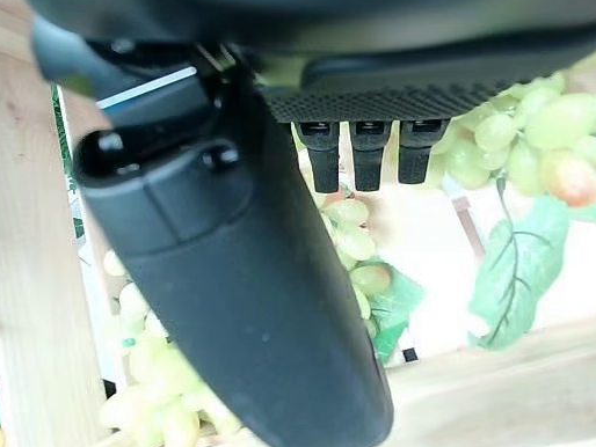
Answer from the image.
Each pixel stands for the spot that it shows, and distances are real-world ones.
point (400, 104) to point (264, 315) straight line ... 5.1cm
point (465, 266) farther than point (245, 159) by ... 16.7cm
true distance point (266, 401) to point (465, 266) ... 18.6cm
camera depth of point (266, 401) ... 7.3cm
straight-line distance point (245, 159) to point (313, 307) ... 3.1cm
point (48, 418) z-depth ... 24.8cm
